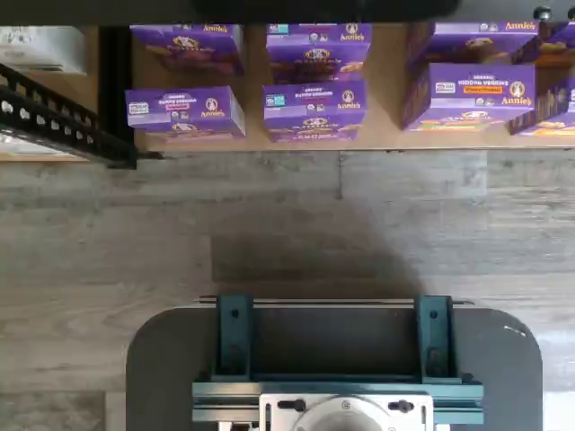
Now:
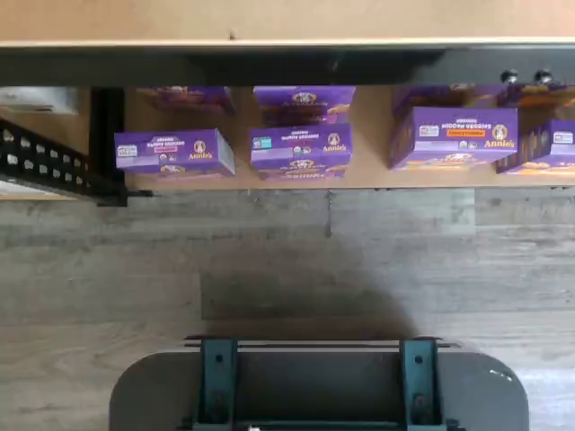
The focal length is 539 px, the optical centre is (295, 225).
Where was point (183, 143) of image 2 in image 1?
[195, 100]
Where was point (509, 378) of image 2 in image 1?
[523, 334]
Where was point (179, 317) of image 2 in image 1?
[190, 279]
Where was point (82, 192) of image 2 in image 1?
[93, 152]
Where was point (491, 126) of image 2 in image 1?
[509, 82]
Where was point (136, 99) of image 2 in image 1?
[145, 58]
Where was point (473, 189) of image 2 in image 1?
[486, 152]
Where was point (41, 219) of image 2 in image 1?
[51, 181]
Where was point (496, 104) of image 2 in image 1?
[511, 62]
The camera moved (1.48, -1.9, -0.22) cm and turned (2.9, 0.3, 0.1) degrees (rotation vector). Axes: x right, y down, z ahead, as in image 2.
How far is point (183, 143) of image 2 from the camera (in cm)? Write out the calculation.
Same point in image 1: (195, 100)
Lens distortion: small
Without the rotation = (195, 100) rotated by (-2.9, -0.3, -0.1) degrees = (193, 129)
Parallax in y = 129 − 143 = -14 px
Pixels from centre = 129 − 225 = -96 px
Depth = (focal length × move down − pixels from centre × move ahead) / parallax = (539 × (-1.9) − (-96) × (-0.22)) / (-14) = (-1024.1 − 21.12) / (-14) = -1045.22 / (-14) = 74.7 cm
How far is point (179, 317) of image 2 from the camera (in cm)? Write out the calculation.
Same point in image 1: (190, 279)
Lens distortion: small
Without the rotation = (190, 279) rotated by (-2.9, -0.3, -0.1) degrees = (187, 307)
Parallax in y = 307 − 317 = -10 px
Pixels from centre = 307 − 225 = 82 px
Depth = (focal length × move down − pixels from centre × move ahead) / parallax = (539 × (-1.9) − 82 × (-0.22)) / (-10) = (-1024.1 − (-18.04)) / (-10) = -1006.06 / (-10) = 100.6 cm
